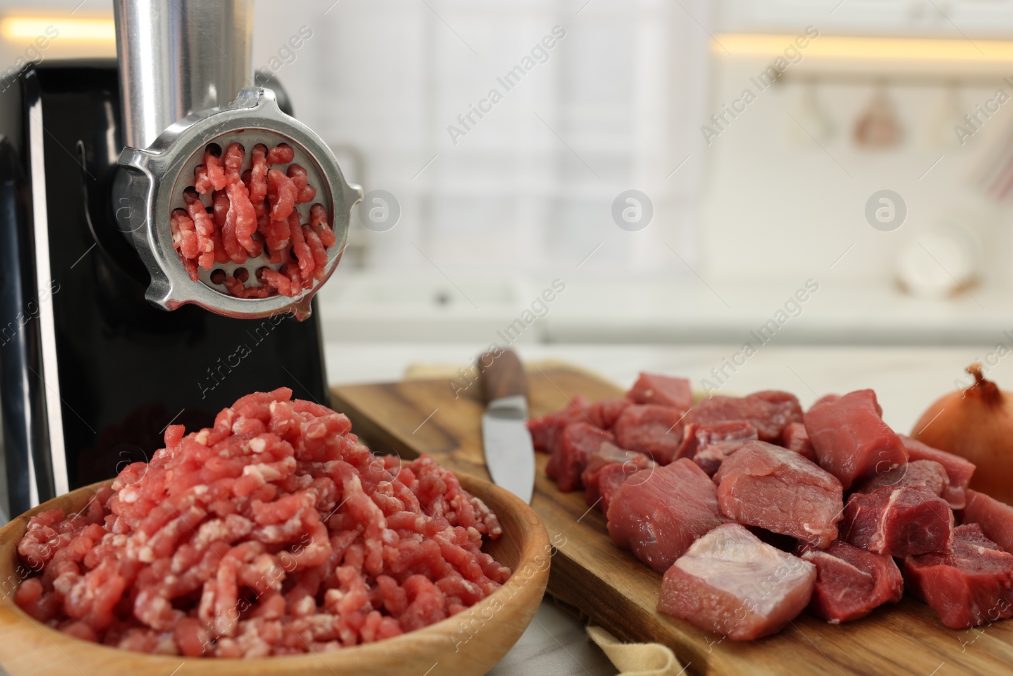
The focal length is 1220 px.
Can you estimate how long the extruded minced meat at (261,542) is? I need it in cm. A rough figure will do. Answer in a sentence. The true length of the extruded minced meat at (261,542), not its pixel size, is 15 centimeters.
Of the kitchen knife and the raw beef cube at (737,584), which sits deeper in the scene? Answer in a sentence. In terms of distance to the camera, between the kitchen knife and the raw beef cube at (737,584) the larger belongs to the kitchen knife.
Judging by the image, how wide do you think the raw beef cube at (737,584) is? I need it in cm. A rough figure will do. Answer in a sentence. The true width of the raw beef cube at (737,584) is 5 centimeters.
